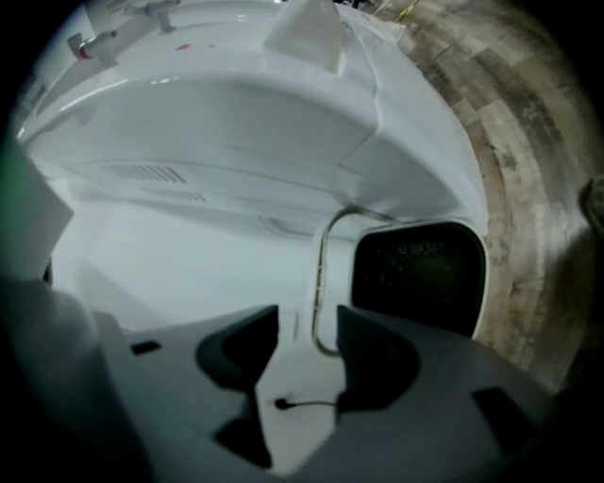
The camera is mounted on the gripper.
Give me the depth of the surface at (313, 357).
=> The depth is 31.0 cm.
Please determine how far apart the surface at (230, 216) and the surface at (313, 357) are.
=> Close to 40.7 cm.
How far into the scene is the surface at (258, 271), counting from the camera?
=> The depth is 30.5 cm.
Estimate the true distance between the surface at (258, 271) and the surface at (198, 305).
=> Roughly 15.7 cm in a straight line.
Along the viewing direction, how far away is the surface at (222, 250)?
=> About 28.5 cm.
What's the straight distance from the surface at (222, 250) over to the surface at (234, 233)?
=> 4.6 cm or so.
